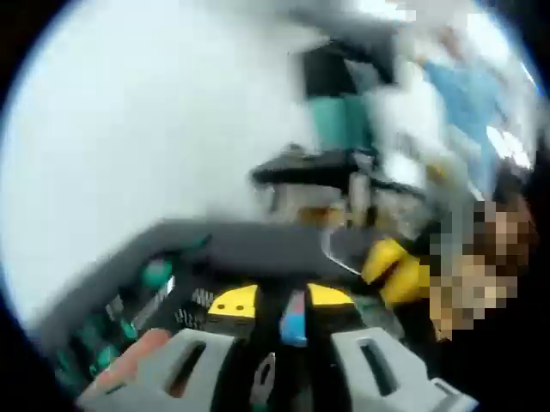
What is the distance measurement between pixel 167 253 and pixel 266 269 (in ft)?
0.59

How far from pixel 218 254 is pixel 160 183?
363mm

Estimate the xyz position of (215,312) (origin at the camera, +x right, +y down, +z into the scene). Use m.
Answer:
(-0.030, 0.050, 0.072)

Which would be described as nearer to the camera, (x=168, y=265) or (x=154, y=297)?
(x=154, y=297)

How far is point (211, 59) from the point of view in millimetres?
490

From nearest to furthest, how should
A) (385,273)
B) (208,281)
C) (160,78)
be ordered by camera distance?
1. (385,273)
2. (208,281)
3. (160,78)

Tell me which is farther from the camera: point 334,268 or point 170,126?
point 170,126

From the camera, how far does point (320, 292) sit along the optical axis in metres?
0.09

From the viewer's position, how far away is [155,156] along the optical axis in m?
0.42

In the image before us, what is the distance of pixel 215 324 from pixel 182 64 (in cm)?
68.4

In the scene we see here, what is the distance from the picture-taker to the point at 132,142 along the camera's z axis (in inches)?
13.92

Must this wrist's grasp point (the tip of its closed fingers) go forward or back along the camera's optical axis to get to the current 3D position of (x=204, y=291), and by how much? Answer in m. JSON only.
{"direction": "forward", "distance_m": 0.062}

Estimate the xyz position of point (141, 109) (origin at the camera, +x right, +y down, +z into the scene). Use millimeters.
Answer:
(-385, -271, 347)

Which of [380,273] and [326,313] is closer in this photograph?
[326,313]

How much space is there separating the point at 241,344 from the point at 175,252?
0.26 metres

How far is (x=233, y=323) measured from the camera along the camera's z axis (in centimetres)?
6.4

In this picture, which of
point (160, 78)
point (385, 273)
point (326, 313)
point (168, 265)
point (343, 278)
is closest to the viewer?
point (326, 313)

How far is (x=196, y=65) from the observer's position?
448 millimetres

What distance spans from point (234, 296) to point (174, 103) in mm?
584

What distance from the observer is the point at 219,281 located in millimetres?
199

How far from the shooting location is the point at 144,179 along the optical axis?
406 millimetres

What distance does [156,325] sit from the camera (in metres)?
0.13

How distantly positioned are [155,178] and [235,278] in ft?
1.37

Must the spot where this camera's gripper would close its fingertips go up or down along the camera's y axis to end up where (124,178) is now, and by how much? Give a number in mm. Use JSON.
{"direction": "up", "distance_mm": 126}

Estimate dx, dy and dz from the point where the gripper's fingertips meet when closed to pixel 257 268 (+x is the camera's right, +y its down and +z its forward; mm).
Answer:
(-23, 23, 82)

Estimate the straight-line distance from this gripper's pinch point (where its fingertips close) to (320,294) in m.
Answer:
0.04

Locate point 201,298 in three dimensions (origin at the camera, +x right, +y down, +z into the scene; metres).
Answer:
(-0.088, 0.105, 0.175)
